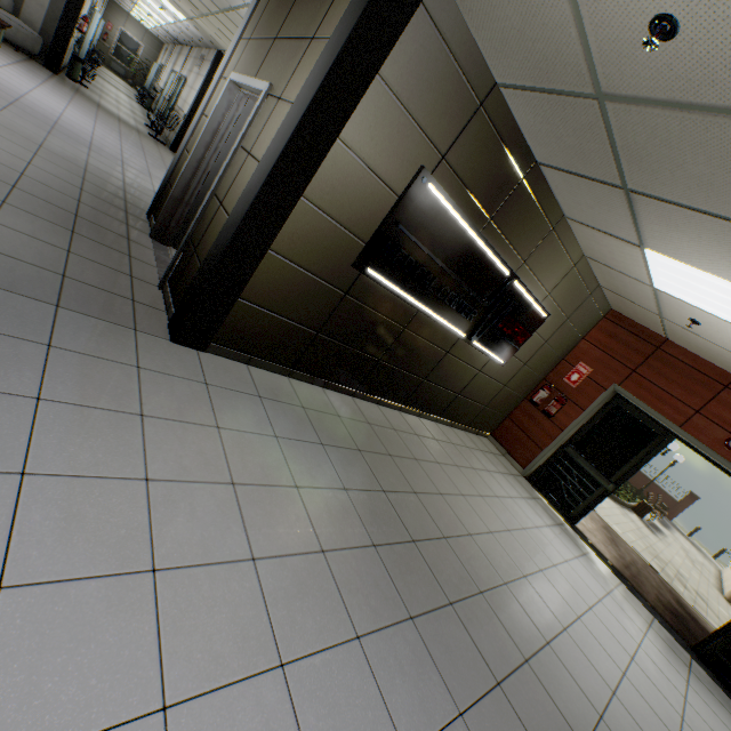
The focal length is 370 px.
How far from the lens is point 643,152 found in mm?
2598

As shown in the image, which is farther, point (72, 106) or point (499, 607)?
point (72, 106)

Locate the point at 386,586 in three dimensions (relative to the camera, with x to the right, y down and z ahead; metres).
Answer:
(0.14, 1.46, 2.41)

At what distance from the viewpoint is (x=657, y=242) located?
11.6 ft

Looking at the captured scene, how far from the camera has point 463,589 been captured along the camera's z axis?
2.90 metres

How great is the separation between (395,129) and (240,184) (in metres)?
1.37

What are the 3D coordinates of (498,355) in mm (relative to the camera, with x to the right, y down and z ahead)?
(2063, -151, 5668)

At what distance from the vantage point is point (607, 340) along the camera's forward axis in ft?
21.3

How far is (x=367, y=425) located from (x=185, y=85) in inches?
629

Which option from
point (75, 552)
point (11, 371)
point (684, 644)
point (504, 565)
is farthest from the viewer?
point (684, 644)

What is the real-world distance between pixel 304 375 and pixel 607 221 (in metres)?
3.61

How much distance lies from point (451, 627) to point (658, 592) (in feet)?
20.2

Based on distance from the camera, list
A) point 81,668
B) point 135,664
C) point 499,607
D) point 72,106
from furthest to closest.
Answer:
point 72,106
point 499,607
point 135,664
point 81,668

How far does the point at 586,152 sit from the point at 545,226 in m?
1.45

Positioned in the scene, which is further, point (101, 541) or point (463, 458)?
point (463, 458)

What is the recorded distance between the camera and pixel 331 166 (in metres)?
2.88

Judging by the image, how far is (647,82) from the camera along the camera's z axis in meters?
2.09

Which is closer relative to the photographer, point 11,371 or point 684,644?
point 11,371

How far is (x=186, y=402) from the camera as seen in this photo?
2.62 meters

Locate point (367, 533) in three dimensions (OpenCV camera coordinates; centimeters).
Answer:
(1, 125, 271)

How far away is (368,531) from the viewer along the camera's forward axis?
274 cm

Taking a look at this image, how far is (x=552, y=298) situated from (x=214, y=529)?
5.40m

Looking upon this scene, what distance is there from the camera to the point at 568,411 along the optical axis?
21.6ft
